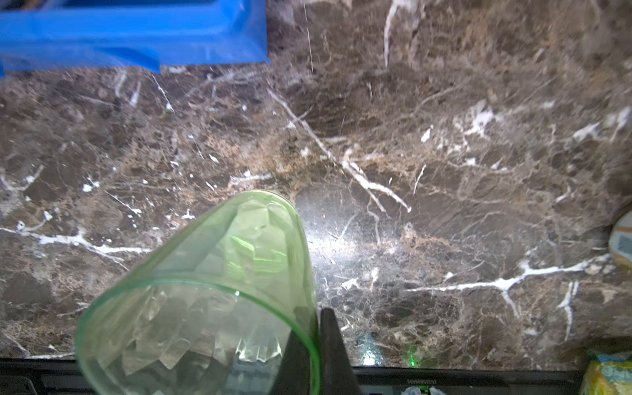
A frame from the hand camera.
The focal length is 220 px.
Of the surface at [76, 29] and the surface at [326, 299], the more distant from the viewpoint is the surface at [326, 299].
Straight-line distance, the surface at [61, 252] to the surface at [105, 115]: 7 inches.
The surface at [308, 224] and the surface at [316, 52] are 6 inches apart.
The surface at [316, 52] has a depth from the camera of 8 inches.
